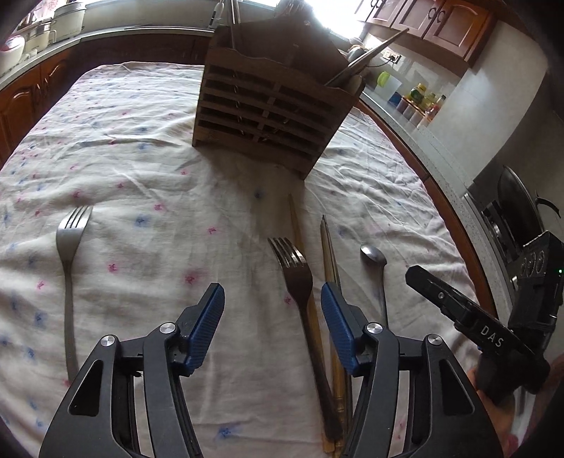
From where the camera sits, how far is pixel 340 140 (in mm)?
374

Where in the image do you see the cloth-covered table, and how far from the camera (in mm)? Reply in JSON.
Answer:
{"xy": [141, 176], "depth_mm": 171}

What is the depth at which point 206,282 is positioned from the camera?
14.4cm

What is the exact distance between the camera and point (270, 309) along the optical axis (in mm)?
149

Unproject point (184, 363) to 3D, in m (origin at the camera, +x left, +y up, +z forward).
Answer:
(0.030, -0.046, 0.062)

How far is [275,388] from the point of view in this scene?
0.117 m

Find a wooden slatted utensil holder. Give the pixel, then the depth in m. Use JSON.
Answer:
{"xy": [271, 109], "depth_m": 0.188}

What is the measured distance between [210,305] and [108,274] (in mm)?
87

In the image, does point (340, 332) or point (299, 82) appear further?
point (299, 82)

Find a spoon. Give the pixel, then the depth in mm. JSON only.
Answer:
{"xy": [378, 260], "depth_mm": 212}

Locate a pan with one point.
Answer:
(514,204)

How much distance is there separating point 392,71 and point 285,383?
1782 mm

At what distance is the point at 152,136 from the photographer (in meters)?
0.205

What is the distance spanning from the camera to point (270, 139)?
22.2 cm

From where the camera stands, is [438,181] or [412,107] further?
[412,107]

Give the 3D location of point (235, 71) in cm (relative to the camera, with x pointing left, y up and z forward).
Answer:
(3.3, 14.5, 15.7)

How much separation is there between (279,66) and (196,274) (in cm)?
18.5

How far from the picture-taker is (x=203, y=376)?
10.7cm

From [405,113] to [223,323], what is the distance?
3.961 ft

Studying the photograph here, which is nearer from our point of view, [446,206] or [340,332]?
[340,332]

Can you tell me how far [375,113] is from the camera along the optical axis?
0.650 metres
